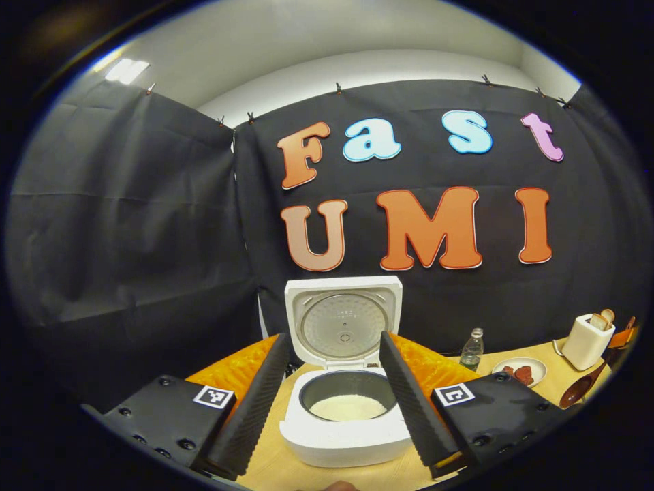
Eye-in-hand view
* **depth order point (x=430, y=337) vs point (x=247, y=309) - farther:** Point (x=247, y=309).
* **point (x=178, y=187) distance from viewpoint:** 73.9 cm.
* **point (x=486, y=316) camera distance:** 55.1 cm.
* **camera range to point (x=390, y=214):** 73.4 cm.
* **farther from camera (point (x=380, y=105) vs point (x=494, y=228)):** Point (x=380, y=105).
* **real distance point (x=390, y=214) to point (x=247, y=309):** 86.4 cm.
